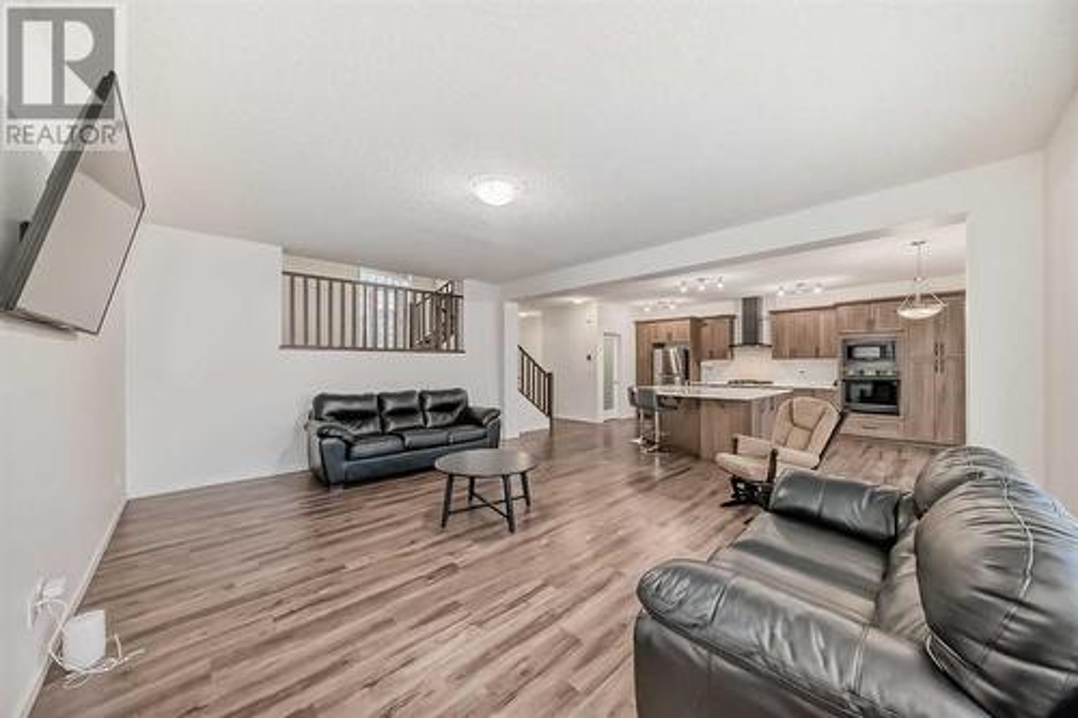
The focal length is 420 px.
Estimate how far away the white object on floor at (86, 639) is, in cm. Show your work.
Edges: (84, 611), (84, 670)
Actual span ≈ 25.0 cm
Span in pixels = 670 - 611 = 59 px
Distance = focal length * actual span / span in pixels = 420 * 25.0 / 59 = 178.0 cm
